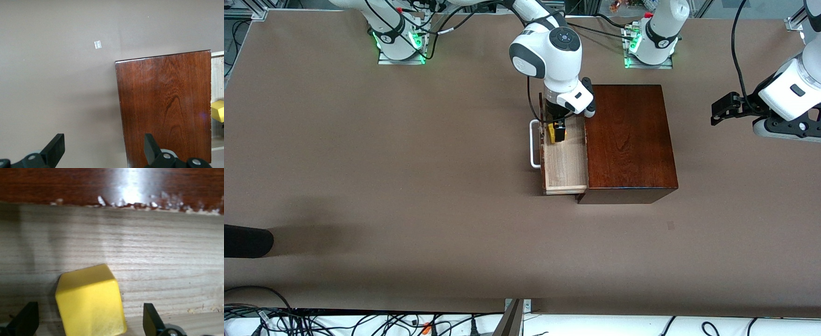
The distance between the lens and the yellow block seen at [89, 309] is 14.4 cm.
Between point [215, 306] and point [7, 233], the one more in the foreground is point [7, 233].
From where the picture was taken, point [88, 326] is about 14.6 cm away.
